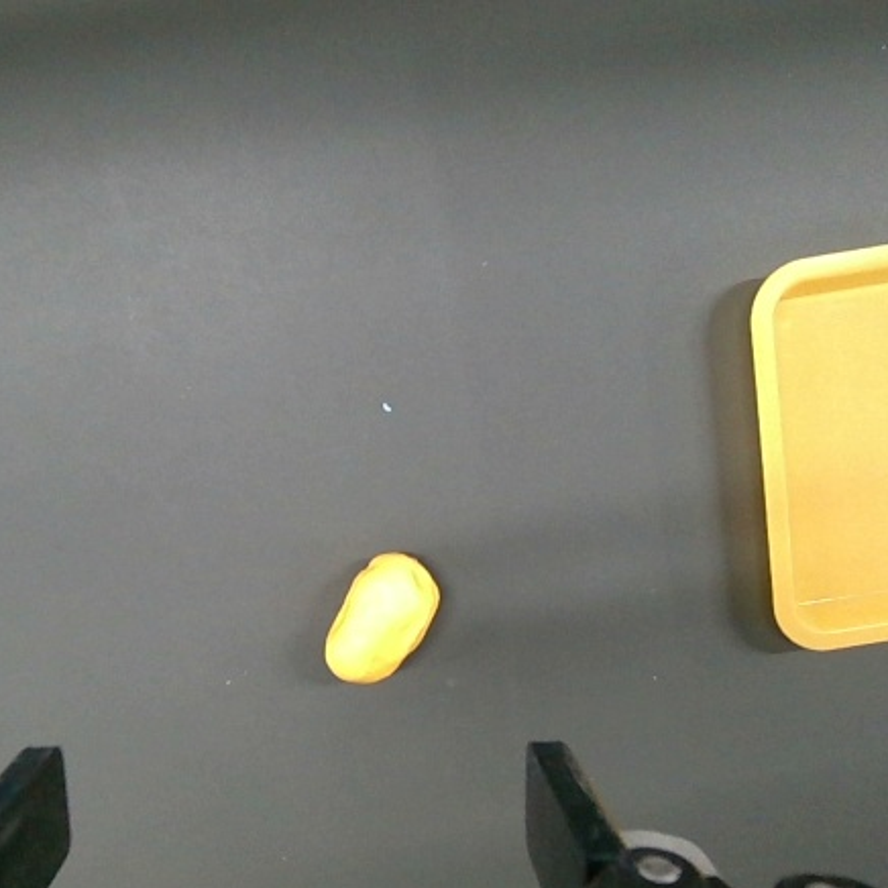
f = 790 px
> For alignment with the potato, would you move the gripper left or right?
Right.
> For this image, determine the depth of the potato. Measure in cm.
50.5 centimeters.
